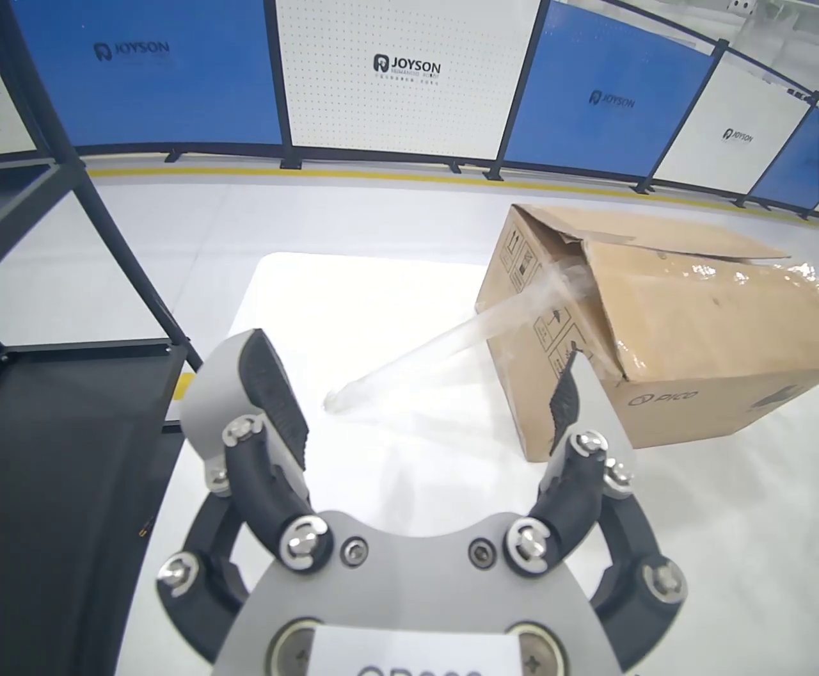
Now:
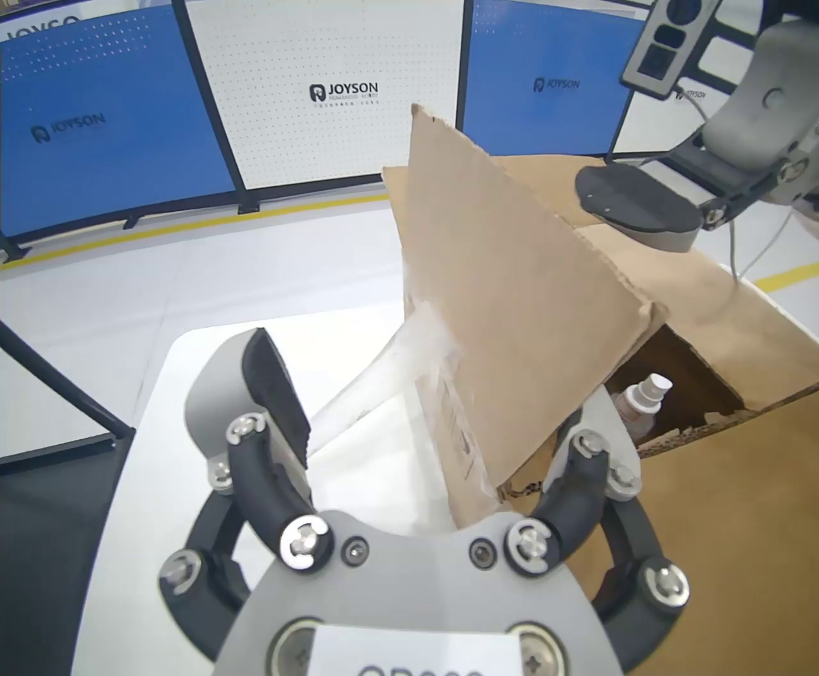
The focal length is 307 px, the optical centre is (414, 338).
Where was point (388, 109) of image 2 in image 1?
[446, 92]
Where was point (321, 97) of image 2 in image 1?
[384, 68]
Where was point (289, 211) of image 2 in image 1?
[330, 175]
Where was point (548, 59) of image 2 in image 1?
[609, 75]
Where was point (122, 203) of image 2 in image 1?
[168, 135]
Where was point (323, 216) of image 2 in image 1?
[362, 185]
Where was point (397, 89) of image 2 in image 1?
[458, 75]
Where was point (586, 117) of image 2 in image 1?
[634, 138]
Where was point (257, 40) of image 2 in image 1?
[333, 0]
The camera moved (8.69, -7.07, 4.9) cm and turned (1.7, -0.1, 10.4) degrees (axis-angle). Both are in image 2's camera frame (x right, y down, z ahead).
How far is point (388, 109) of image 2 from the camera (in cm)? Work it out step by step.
In image 1: (446, 92)
Lens distortion: too large to triangulate
Estimated depth ~ 186.2 cm
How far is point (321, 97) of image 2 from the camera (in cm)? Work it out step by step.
In image 1: (384, 68)
Lens distortion: too large to triangulate
Estimated depth ~ 173.7 cm
